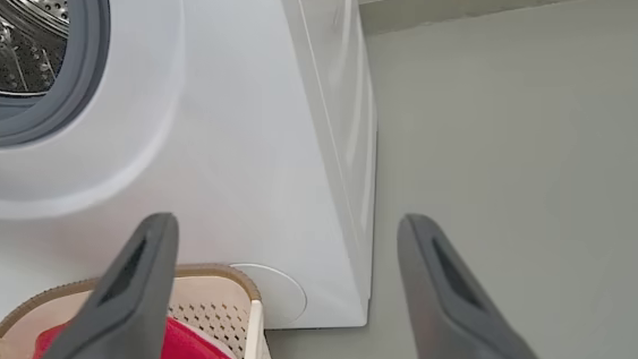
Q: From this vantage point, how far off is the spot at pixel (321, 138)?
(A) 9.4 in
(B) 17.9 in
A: (B) 17.9 in
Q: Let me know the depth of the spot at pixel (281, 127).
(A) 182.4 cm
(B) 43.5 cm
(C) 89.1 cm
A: (B) 43.5 cm
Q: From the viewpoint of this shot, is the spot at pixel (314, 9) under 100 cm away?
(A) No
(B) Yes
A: (B) Yes
